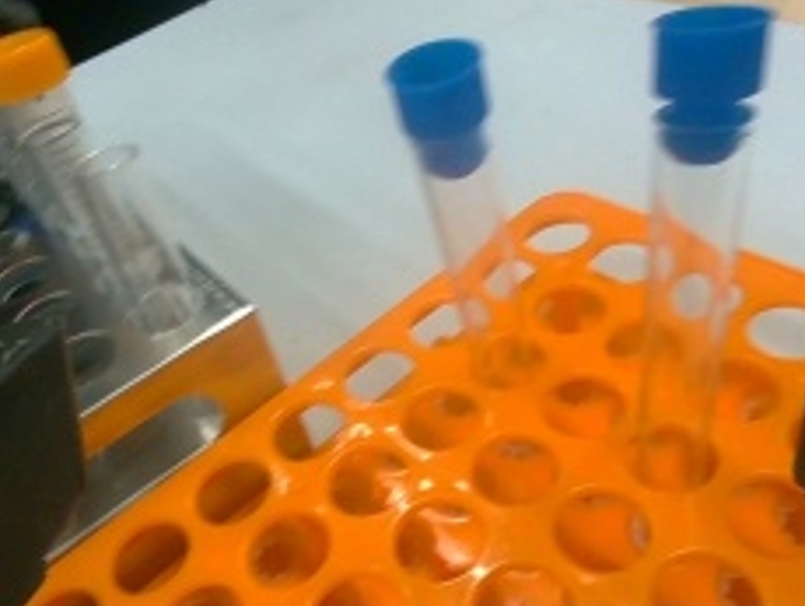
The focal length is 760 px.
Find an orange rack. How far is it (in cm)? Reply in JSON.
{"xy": [404, 590], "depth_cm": 14.6}
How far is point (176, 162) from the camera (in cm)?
39.3
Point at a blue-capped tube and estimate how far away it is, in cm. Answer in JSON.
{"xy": [708, 36], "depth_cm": 10.5}
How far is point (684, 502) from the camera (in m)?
0.146
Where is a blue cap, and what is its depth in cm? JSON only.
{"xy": [432, 78], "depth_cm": 12.3}
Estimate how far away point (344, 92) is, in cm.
41.1
